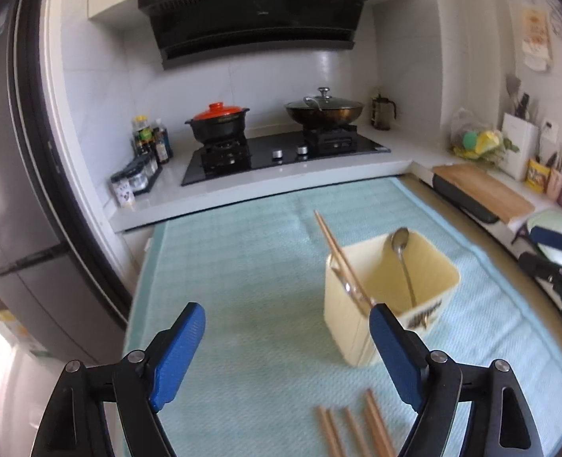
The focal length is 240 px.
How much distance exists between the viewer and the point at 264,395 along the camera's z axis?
0.278 meters

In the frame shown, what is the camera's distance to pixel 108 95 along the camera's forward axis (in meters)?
0.648

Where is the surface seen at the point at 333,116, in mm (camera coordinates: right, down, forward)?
(188, -406, 810)

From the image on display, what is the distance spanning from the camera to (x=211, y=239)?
1.922ft

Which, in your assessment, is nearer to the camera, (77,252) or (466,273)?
(466,273)

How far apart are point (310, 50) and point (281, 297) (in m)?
1.154

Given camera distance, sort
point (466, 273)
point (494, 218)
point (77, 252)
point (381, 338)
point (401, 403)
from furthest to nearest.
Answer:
point (77, 252) > point (494, 218) > point (466, 273) > point (401, 403) > point (381, 338)

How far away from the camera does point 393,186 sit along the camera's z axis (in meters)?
0.709

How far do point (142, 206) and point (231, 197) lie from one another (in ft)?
0.942

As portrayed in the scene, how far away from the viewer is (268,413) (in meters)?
0.255

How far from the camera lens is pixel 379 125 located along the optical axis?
1140mm

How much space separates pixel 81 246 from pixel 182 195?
0.383 metres

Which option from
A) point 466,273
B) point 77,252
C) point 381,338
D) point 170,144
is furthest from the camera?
point 170,144

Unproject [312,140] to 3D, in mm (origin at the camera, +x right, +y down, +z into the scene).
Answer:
(126, -360, 955)

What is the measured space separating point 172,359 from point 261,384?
0.909 ft

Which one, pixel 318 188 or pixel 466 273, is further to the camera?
pixel 318 188

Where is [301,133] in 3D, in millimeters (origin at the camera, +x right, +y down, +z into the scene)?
(96, -446, 1092)

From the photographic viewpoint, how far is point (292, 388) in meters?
0.285

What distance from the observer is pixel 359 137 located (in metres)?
0.984

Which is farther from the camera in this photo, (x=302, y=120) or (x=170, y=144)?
(x=170, y=144)

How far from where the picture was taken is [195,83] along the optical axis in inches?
37.57

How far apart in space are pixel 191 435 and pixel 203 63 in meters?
1.270

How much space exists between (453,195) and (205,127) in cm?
84.1
